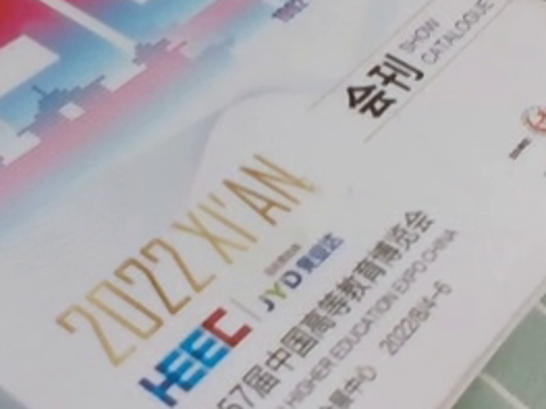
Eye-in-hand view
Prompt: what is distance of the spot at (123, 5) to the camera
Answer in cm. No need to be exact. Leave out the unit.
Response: 37

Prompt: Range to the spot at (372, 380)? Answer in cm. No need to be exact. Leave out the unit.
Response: 28

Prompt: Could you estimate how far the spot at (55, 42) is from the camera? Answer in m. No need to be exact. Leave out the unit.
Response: 0.35

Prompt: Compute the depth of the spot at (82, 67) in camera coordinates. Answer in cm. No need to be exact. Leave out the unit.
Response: 35

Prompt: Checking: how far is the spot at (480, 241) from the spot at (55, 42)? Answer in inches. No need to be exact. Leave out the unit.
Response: 5

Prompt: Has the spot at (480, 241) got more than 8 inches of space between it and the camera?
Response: Yes

